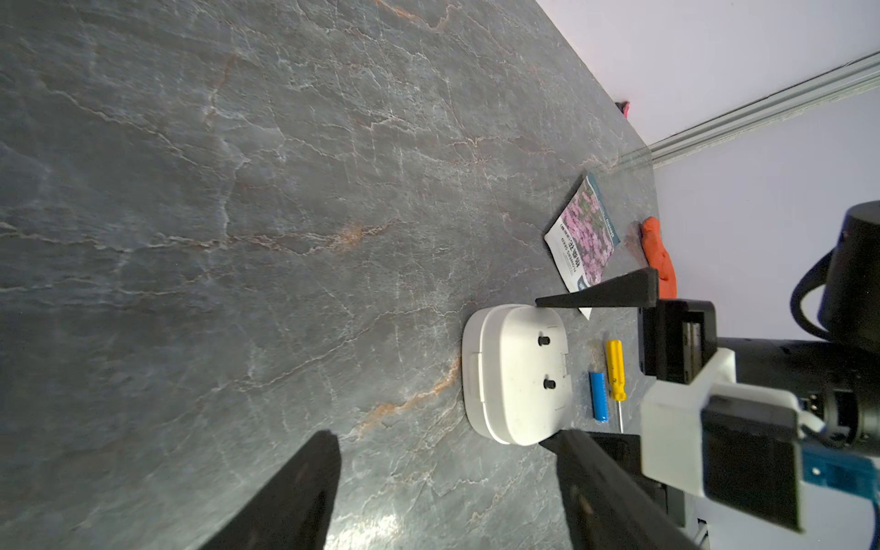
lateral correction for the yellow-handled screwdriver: right
